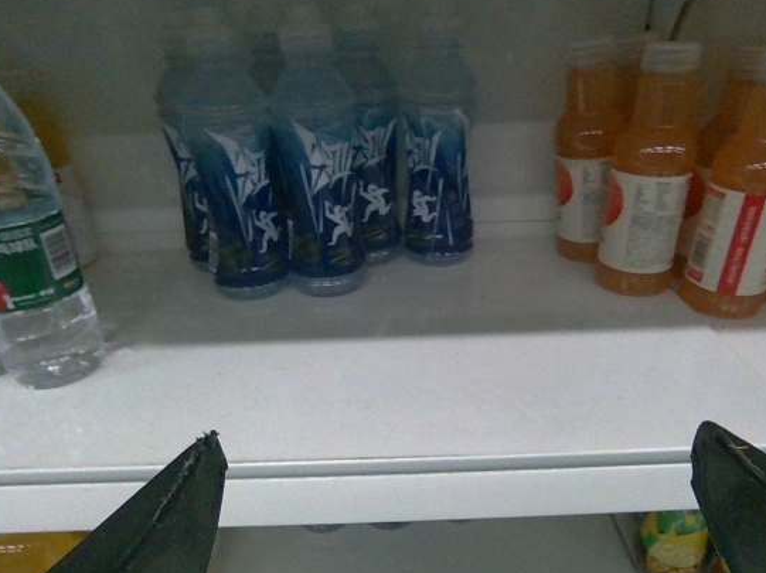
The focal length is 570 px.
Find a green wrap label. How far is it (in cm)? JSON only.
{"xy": [16, 232], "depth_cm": 33.4}
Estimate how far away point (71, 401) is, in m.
0.375
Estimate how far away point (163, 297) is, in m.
0.506
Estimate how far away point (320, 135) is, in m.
0.431
